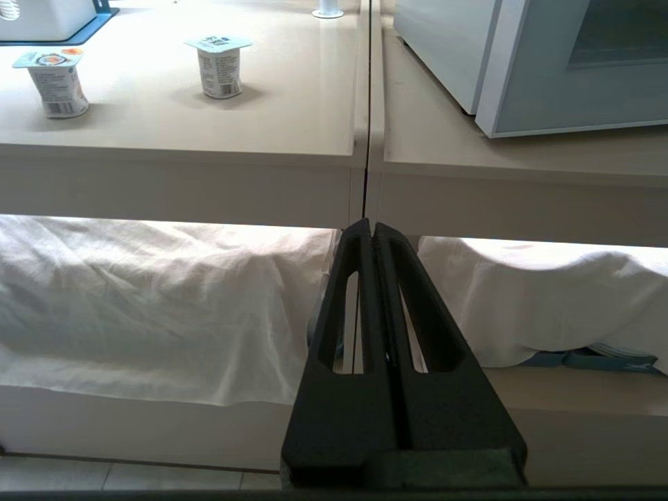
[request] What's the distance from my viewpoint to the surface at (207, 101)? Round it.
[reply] About 0.56 meters from the camera.
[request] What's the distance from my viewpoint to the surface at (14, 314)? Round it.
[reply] About 0.84 meters from the camera.
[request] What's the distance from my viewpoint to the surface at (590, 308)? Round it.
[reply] About 0.76 meters from the camera.
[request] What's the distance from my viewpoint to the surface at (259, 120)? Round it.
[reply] About 0.52 meters from the camera.
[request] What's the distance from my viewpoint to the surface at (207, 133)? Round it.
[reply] About 0.50 meters from the camera.
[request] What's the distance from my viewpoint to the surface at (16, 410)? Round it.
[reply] About 0.94 meters from the camera.
